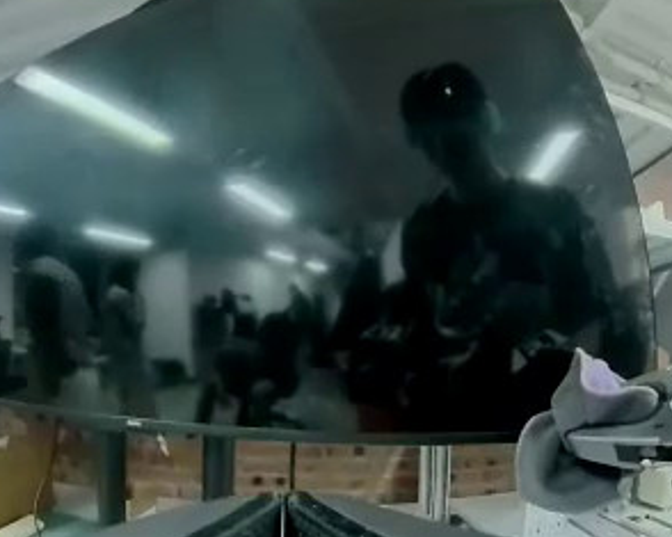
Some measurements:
[request] How far back from the lens is the spot at (264,190)? No need to be exact. Don't use digits.
[reply] three hundred ninety-nine millimetres
[request] Find the depth of the TV screen near (284,204). No need to be exact. Don't use digits.
[reply] three hundred ninety-three millimetres
[request] How far is the spot at (460,158) from me, looking through this camera? No need to be exact. Don't use digits.
[reply] three hundred eighty-three millimetres
[request] Is the spot at (506,90) or is the spot at (1,483) the farther one from the camera?
[reply] the spot at (1,483)
[request] The spot at (145,462) — depth? No need to be exact. Don't use digits.
[reply] one thousand sixty-four millimetres
